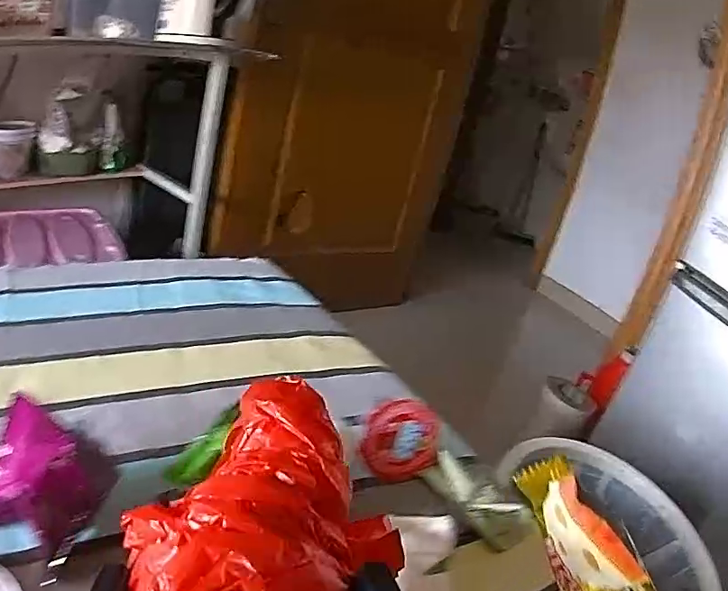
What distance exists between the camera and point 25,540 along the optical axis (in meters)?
0.183

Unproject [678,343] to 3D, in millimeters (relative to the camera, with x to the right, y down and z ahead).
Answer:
(511, 43, 793)

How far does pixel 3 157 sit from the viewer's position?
996mm

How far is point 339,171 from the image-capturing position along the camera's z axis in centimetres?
148.3

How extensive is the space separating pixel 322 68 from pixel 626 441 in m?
1.042

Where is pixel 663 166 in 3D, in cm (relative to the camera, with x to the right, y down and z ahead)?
(138.7, -66.3, 225.4)

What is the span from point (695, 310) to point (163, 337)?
0.780m

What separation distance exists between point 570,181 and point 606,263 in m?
0.424

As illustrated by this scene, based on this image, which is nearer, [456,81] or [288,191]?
[288,191]

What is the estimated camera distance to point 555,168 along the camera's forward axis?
373.3cm

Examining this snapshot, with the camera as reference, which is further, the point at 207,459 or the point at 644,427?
the point at 644,427

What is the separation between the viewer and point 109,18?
3.083 feet

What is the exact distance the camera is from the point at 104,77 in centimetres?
117.7

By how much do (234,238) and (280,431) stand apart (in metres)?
1.257

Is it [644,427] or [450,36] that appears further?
[450,36]

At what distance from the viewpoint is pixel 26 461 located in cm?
17.8

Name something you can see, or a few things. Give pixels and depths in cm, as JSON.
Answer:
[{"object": "crumpled red plastic bag", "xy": [250, 561], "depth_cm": 8.7}, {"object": "red round lid", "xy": [399, 438], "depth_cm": 29.3}, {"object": "green wrapper", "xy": [200, 451], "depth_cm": 21.8}, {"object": "purple wrapper", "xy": [42, 476], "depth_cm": 17.4}, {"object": "white trash bin", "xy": [674, 534], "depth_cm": 42.9}]

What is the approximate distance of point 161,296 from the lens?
0.417 meters
